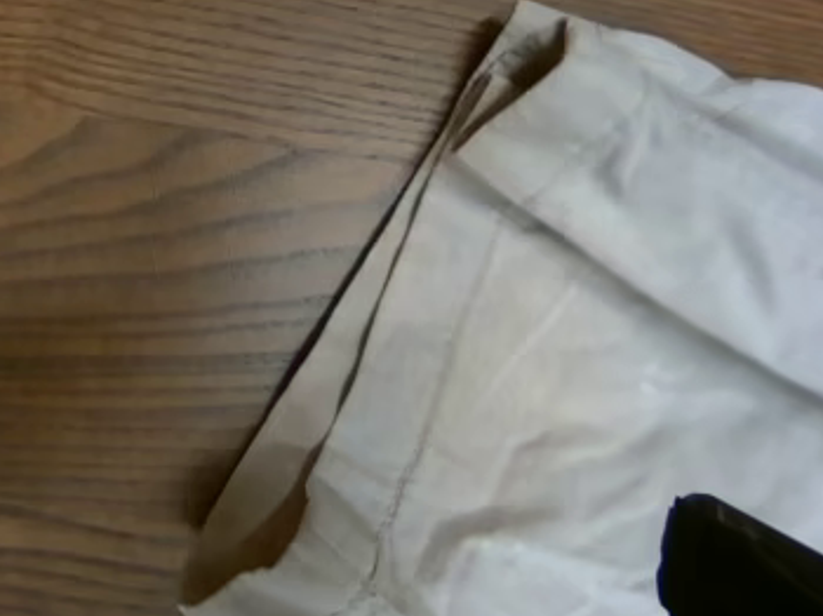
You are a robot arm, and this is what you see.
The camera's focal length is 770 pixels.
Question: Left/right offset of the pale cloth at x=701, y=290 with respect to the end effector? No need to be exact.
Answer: 13 cm right

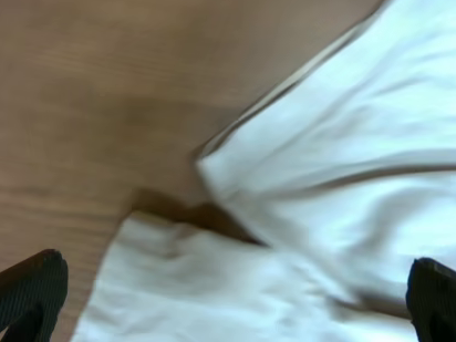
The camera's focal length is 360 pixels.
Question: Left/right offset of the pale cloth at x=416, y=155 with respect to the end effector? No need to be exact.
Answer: 11 cm right

